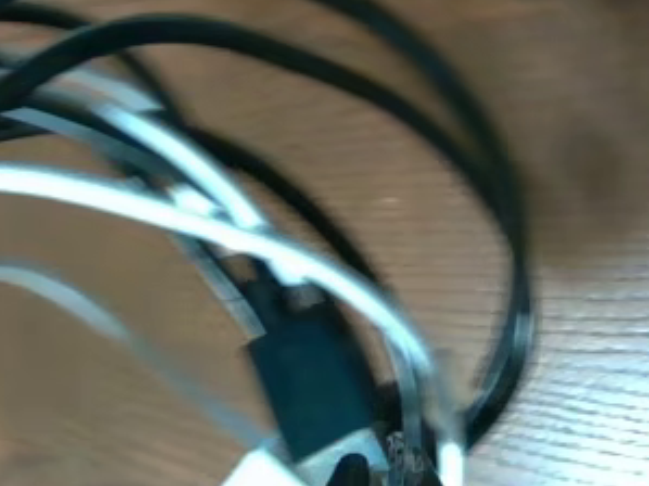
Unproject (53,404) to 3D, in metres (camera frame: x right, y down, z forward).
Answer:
(-0.146, 0.088, 0.386)

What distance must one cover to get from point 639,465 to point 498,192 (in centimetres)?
8.9

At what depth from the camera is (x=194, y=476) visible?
0.317 m

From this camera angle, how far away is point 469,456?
0.227m

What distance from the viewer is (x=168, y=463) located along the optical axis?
328 millimetres

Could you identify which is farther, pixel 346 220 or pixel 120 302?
pixel 120 302

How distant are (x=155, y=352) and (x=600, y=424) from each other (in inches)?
7.95

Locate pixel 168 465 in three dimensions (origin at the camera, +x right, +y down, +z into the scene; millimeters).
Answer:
(-72, 104, 328)

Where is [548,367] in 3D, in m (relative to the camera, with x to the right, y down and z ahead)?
(0.068, 0.038, 0.208)

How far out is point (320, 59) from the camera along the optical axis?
0.251m

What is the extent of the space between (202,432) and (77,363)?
0.311 ft

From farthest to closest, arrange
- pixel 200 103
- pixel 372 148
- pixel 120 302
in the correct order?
pixel 120 302 > pixel 200 103 > pixel 372 148

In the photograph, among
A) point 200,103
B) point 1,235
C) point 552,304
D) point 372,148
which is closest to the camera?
point 552,304

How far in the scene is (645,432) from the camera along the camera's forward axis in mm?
192

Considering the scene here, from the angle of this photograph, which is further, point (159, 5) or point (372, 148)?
point (159, 5)

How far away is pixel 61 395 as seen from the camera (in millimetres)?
379

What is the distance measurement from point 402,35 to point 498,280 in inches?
3.35

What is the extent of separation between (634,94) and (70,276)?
281mm

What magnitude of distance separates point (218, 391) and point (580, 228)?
0.171m

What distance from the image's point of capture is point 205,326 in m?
0.303

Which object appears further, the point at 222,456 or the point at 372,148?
the point at 222,456

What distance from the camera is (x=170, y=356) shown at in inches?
12.57

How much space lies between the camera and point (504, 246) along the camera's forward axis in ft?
0.701
